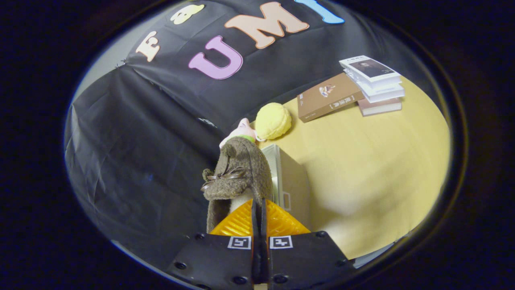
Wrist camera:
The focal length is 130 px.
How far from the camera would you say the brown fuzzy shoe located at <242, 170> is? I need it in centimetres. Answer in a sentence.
The distance between the lens and the brown fuzzy shoe located at <242, 170> is 15.6 centimetres.
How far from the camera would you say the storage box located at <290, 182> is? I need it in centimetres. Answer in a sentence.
The distance between the lens and the storage box located at <290, 182> is 25.7 centimetres.
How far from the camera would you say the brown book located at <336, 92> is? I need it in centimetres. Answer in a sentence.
The distance between the lens and the brown book located at <336, 92> is 37.9 centimetres.
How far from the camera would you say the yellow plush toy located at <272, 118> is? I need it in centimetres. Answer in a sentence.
The distance between the lens and the yellow plush toy located at <272, 118> is 49.3 centimetres.
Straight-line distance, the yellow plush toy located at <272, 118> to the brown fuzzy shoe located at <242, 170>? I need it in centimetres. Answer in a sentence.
The distance from the yellow plush toy located at <272, 118> to the brown fuzzy shoe located at <242, 170> is 38.3 centimetres.
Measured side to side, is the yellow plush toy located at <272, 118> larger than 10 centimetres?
Yes.
